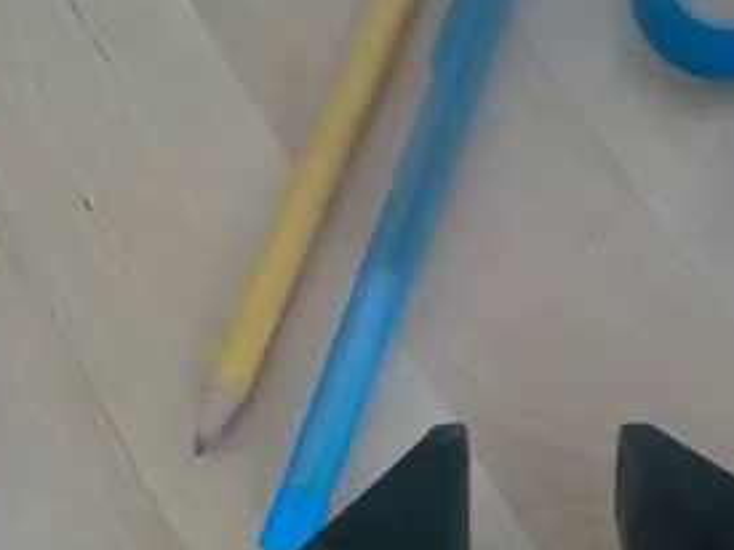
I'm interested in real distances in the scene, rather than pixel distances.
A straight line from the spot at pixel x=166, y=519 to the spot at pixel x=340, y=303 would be 0.042m long.
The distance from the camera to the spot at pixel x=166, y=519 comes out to 0.134m.
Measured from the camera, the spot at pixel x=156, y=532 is 0.134m away.
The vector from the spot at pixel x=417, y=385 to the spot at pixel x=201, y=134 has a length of 0.056m.
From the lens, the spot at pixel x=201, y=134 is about 0.152m away.
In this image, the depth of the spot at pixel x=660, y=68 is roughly 0.144m.
